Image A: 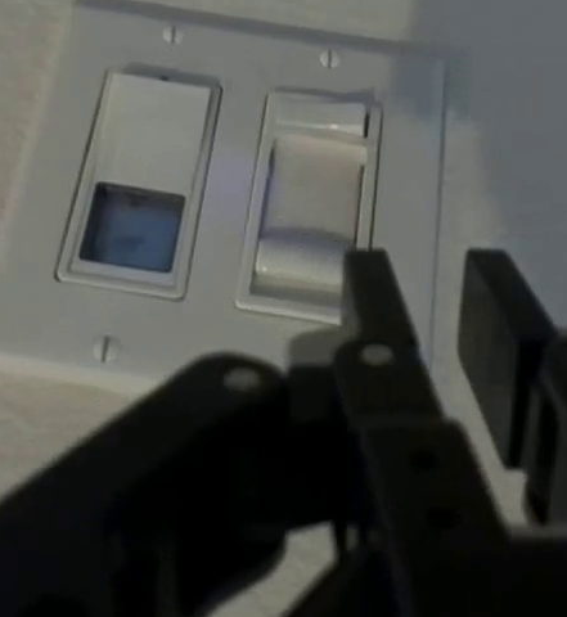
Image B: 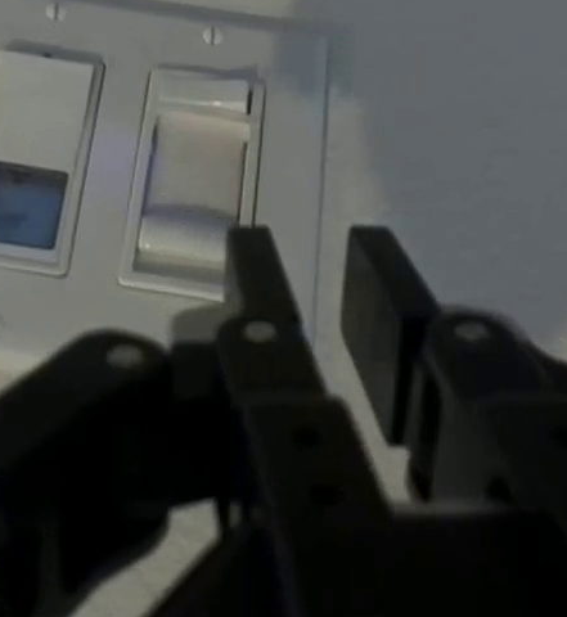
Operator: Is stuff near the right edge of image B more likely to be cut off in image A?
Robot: Yes.
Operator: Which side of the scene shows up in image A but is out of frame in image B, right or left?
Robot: Left.
